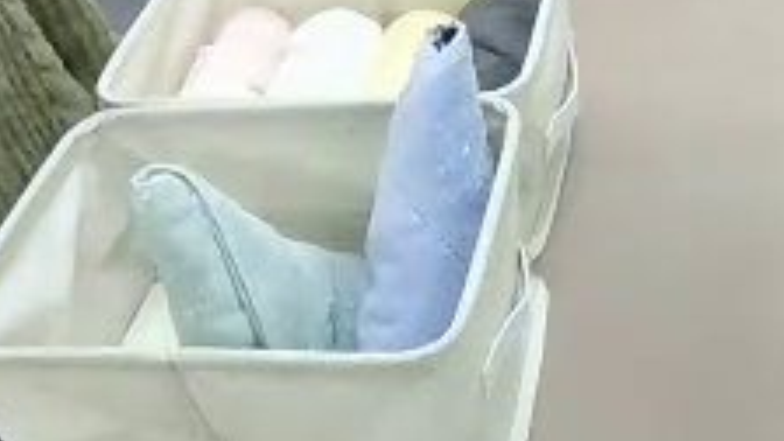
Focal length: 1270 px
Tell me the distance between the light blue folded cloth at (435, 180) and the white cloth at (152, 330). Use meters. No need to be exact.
0.25 m

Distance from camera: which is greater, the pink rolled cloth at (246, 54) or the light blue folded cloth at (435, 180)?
the pink rolled cloth

